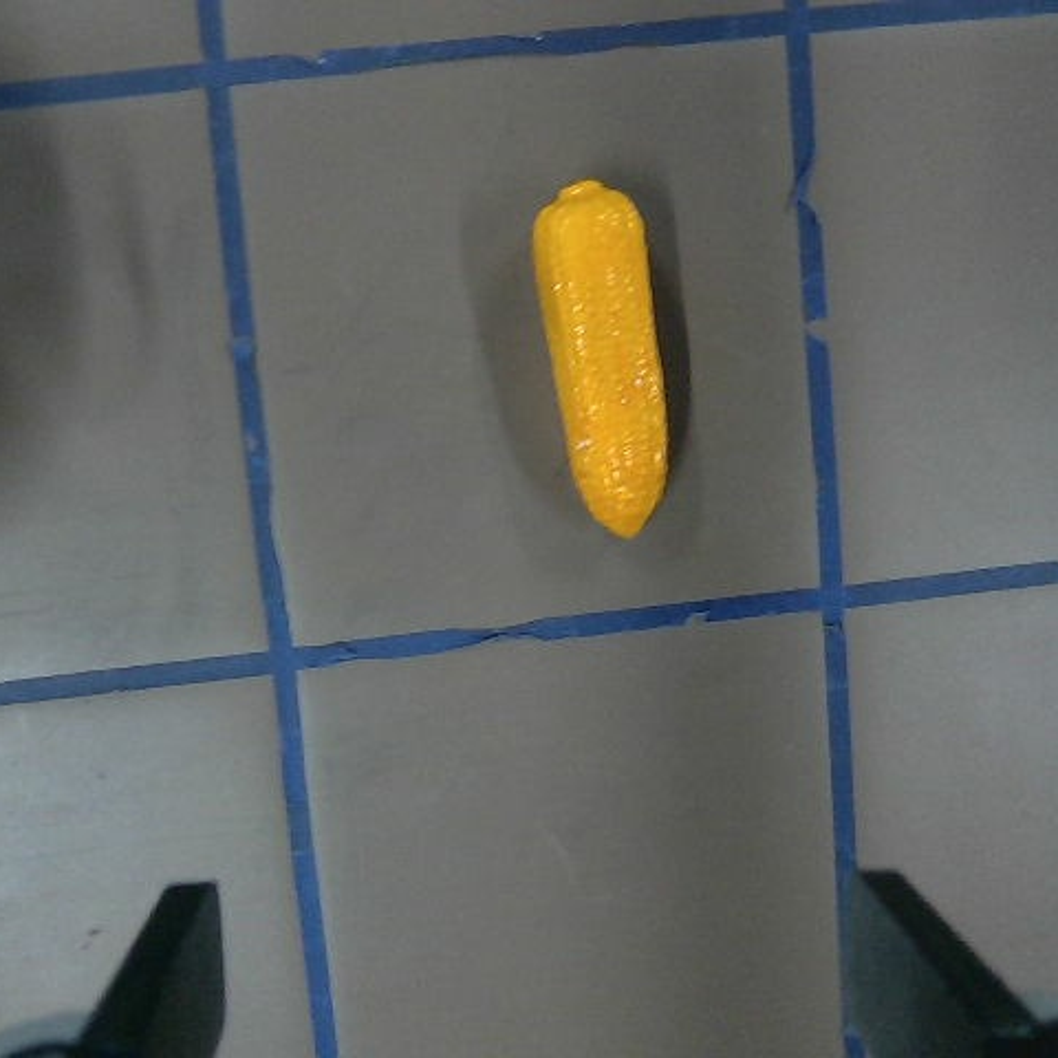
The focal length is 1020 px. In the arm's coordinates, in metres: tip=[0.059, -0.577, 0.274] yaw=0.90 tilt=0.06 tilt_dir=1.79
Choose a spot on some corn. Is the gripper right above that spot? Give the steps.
Corn: at (589, 232)
Where the gripper would land: (456, 637)
Offset right in the picture ≈ 0.049 m
Offset up in the picture ≈ 0.157 m
Picture right, in the arm's axes = (cos(yaw), sin(yaw)) = (cos(0.90), sin(0.90)) = (0.622, 0.783)
Picture up, in the arm's axes = (-sin(yaw), cos(yaw)) = (-0.783, 0.622)
Move = offset right × picture right + offset up × picture up = 0.049 × (0.622, 0.783) + 0.157 × (-0.783, 0.622) = (-0.092, 0.136) m
Goal = tip + move = (0.059, -0.577) + (-0.092, 0.136) = (-0.033, -0.441) m
Length of the move = √((-0.092)² + 0.136²) = 0.164 m
Lined up (within 0.02 m)? 0.164 ≥ 0.02, so no
